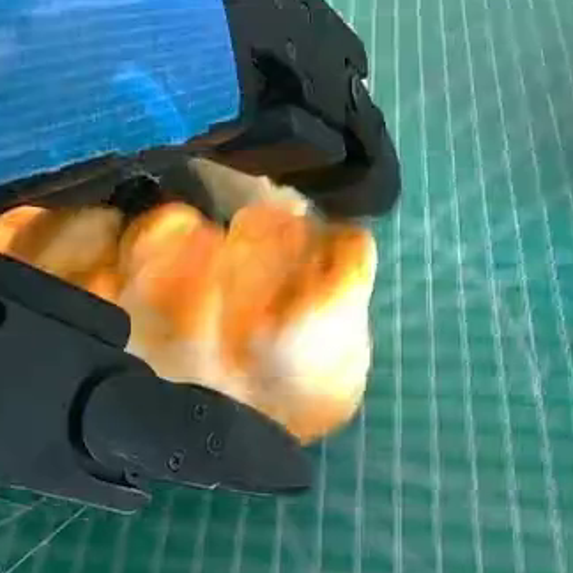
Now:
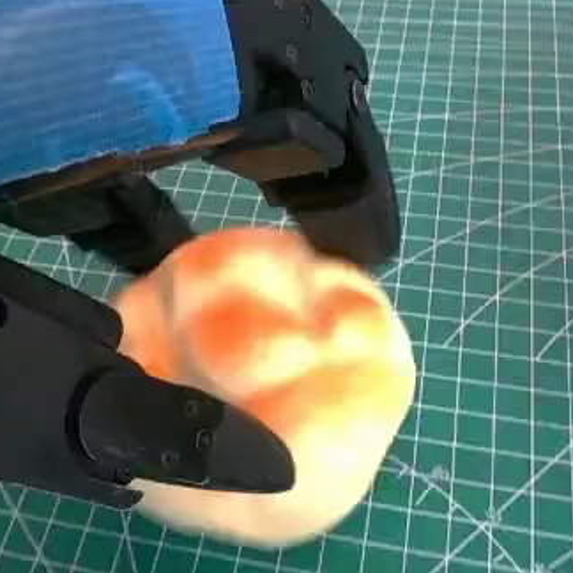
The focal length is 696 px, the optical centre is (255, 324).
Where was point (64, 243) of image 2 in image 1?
hidden
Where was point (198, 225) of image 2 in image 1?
hidden
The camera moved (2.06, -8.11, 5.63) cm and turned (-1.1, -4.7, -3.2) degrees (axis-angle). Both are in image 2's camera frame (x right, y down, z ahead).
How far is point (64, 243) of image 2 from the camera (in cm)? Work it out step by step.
In image 1: hidden, so can't triangulate
Depth by eye ≈ 23.0 cm
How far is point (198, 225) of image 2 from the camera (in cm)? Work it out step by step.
In image 1: hidden, so can't triangulate
Depth by eye ≈ 23.1 cm
